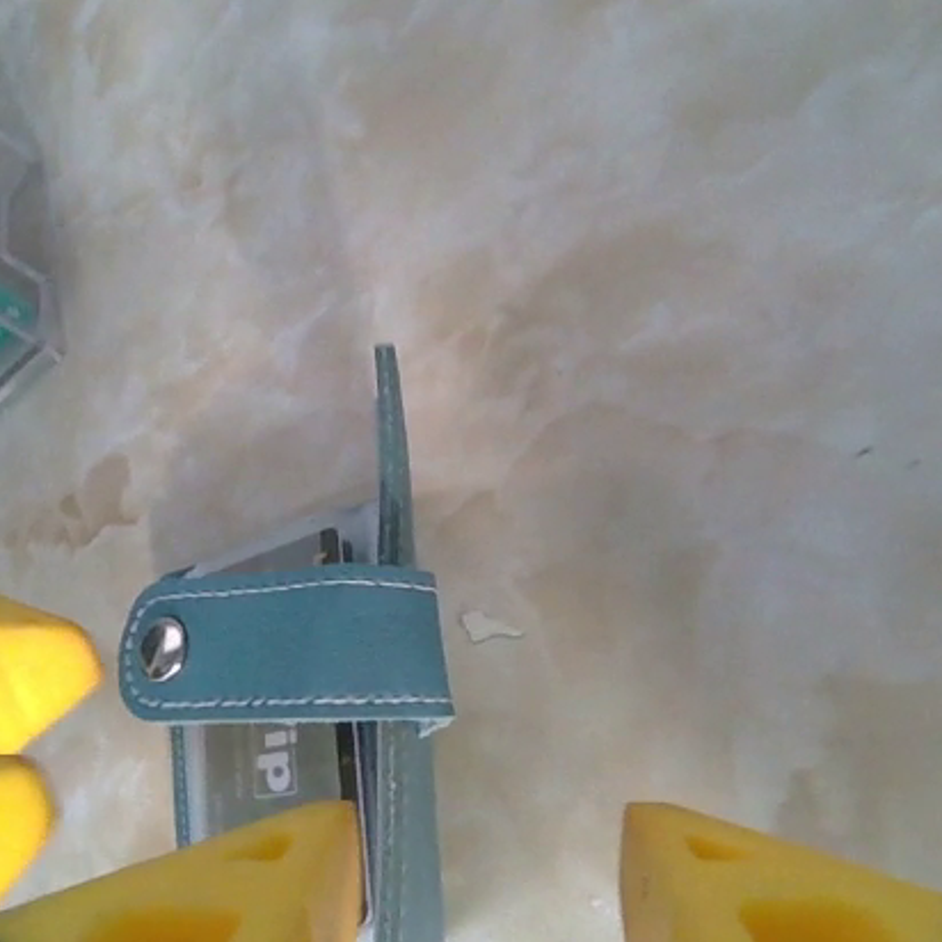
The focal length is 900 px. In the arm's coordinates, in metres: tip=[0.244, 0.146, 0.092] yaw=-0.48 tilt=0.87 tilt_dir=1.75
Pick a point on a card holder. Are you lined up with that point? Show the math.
Card holder: pixel (298, 648)
Where the gripper would land, going straight down: (768, 777)
Error right in the picture ~ -0.039 m
Error up in the picture ~ 0.021 m
Picture right, in the arm's axes = (cos(yaw), sin(yaw)) = (cos(-0.48), sin(-0.48)) = (0.887, -0.462)
Picture up, in the arm's axes = (-sin(yaw), cos(yaw)) = (0.462, 0.887)
Move = error right * picture right + error up * picture up = -0.039 * (0.887, -0.462) + 0.021 * (0.462, 0.887) = (-0.025, 0.037) m
New position = tip + move = (0.244, 0.146) + (-0.025, 0.037) = (0.219, 0.183) m
Distance to move = sqrt((-0.025)**2 + 0.037**2) = 0.045 m
Lined up (within 0.02 m)? 0.045 >= 0.02, so no
